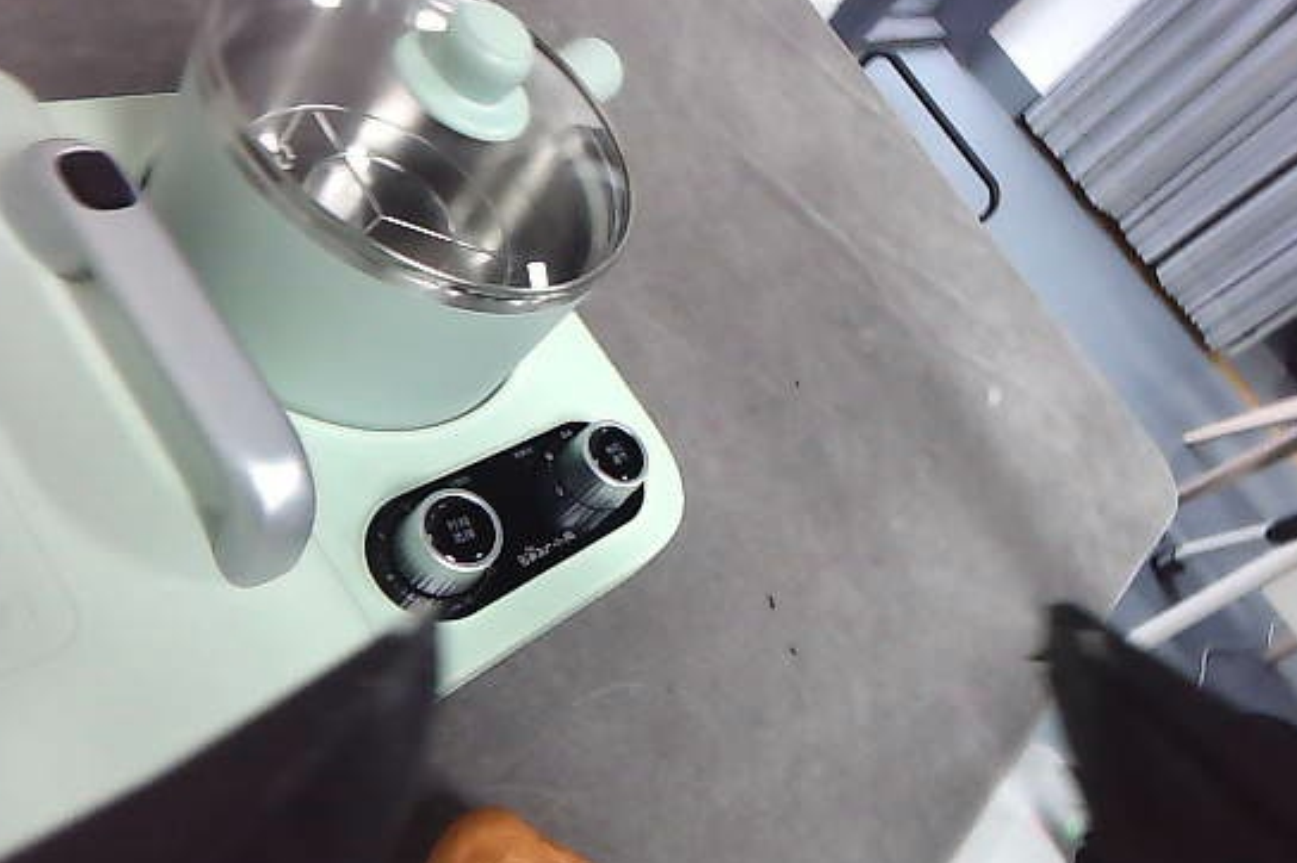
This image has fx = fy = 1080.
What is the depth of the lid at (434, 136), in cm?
36.8
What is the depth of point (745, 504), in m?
0.587
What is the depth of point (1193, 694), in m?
0.097
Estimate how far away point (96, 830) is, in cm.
8.0
